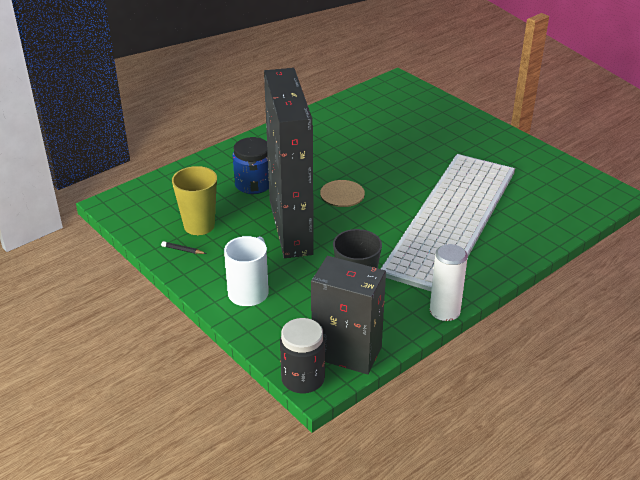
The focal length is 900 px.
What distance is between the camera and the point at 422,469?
2303 millimetres

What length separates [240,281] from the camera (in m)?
1.539

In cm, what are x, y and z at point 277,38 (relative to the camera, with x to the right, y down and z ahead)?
(-20.2, -95.9, 426.8)

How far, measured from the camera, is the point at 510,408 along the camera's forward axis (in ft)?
8.082

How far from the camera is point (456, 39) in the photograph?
4.257 meters

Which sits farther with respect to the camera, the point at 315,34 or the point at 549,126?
the point at 315,34

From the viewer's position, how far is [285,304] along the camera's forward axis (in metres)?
1.577

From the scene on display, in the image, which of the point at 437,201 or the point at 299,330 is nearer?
the point at 299,330

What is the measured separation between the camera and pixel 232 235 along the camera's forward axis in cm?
173.2

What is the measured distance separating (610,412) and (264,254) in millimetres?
1357

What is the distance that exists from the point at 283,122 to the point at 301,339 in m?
0.375

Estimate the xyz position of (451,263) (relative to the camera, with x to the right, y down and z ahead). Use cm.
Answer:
(21.4, 3.8, 145.9)

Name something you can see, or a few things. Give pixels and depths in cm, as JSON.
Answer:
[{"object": "can", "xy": [448, 282], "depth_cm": 148.3}, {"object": "cup", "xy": [196, 202], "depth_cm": 167.3}]

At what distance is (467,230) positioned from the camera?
1.717 m

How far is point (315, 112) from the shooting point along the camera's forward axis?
2099 mm

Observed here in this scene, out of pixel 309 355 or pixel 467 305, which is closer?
pixel 309 355

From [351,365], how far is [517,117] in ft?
6.625

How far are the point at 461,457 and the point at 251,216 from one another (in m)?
0.967
